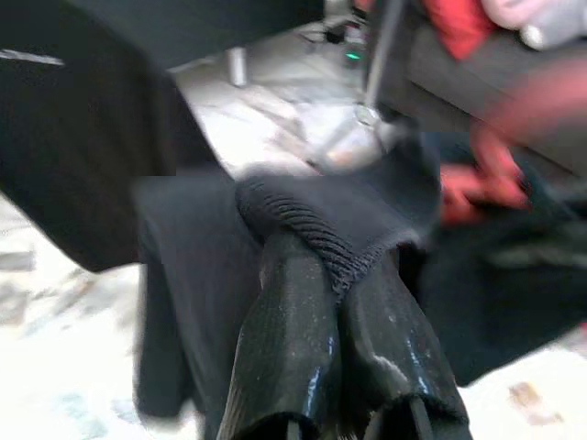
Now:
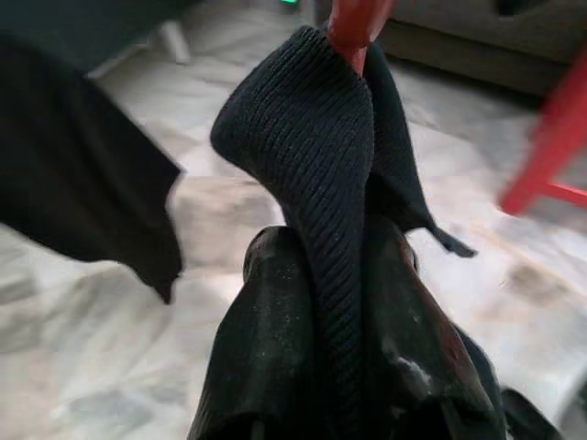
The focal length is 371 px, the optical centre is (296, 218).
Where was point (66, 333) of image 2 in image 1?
[49, 317]
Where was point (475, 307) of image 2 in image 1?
hidden
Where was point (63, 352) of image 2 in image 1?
[40, 336]
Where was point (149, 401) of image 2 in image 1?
[109, 412]
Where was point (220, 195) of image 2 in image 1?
hidden
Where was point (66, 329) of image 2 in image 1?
[50, 314]
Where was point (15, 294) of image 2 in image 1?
[12, 264]
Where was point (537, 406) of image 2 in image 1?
out of view
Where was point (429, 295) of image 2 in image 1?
on the gripper
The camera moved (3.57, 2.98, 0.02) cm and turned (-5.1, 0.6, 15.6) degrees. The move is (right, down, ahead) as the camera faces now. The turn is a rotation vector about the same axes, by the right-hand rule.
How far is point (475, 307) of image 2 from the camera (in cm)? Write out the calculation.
Same point in image 1: hidden, so can't triangulate
Depth ≈ 80.3 cm
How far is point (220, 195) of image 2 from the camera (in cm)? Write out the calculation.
Same point in image 1: hidden, so can't triangulate
Depth ≈ 104.1 cm
